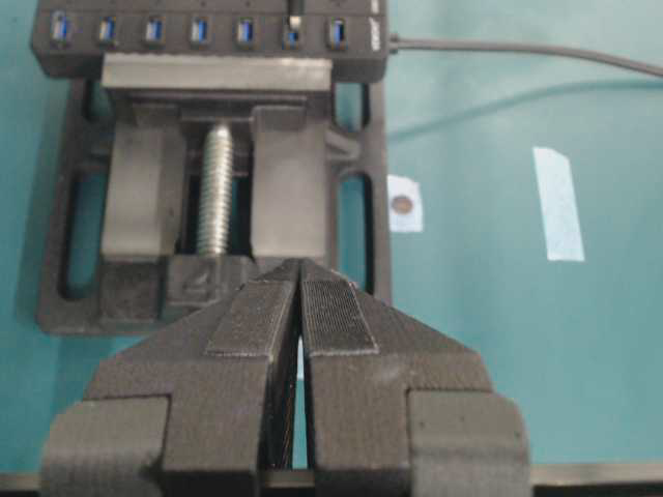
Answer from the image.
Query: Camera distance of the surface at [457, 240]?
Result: Maybe 12.6 inches.
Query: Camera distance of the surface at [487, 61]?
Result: Maybe 14.2 inches.
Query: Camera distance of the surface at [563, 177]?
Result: Maybe 13.2 inches.
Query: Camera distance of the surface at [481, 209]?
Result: Maybe 12.9 inches.
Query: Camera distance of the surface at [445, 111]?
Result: Maybe 13.7 inches.
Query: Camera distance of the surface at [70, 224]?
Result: Maybe 12.2 inches.
